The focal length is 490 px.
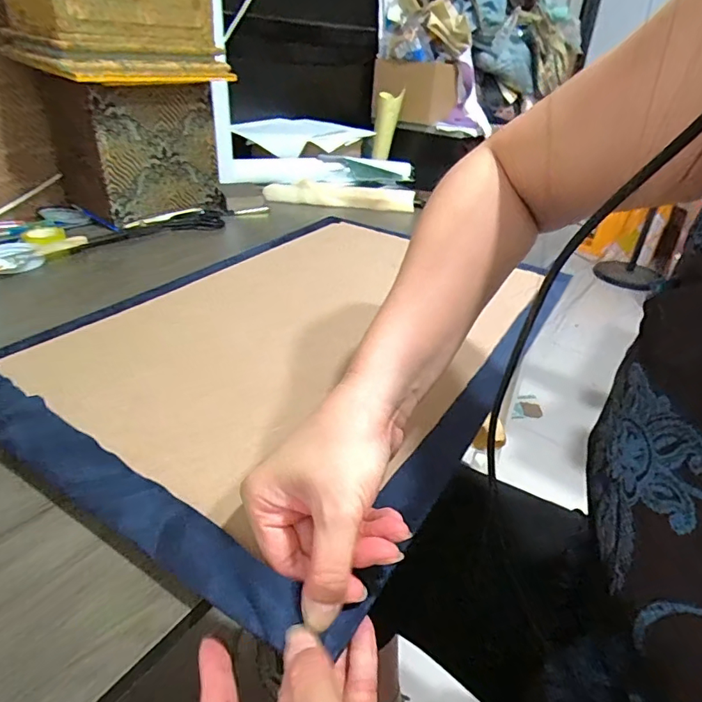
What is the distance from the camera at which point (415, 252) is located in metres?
0.33

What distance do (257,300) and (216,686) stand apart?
385mm

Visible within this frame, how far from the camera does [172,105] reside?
2.454 ft

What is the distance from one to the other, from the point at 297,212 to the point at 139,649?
78.9 cm

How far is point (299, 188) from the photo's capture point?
932 millimetres

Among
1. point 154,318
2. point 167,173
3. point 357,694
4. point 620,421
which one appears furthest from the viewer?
point 167,173

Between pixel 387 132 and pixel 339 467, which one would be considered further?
pixel 387 132

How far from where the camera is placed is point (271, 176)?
41.65 inches

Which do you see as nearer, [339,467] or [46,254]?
[339,467]

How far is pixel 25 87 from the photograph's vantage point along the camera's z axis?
698 millimetres

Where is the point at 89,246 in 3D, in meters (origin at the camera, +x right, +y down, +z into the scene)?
(-0.361, -0.144, 0.673)

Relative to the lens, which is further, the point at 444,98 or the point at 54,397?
the point at 444,98

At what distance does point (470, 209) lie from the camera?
332mm

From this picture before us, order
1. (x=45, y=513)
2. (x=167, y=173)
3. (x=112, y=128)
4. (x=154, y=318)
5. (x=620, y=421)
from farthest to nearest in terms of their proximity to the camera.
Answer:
(x=167, y=173) → (x=112, y=128) → (x=154, y=318) → (x=45, y=513) → (x=620, y=421)

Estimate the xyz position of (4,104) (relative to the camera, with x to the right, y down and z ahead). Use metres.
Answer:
(-0.505, -0.359, 0.710)

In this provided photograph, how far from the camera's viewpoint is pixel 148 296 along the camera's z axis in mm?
551

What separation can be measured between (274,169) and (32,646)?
3.183 ft

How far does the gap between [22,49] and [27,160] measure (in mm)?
169

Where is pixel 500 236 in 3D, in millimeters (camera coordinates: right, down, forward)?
(102, -78, 334)

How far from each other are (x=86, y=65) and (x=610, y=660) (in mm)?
831

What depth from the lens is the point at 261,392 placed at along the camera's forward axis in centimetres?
41.4

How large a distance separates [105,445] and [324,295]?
31.0cm

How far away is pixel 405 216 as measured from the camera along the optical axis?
924mm
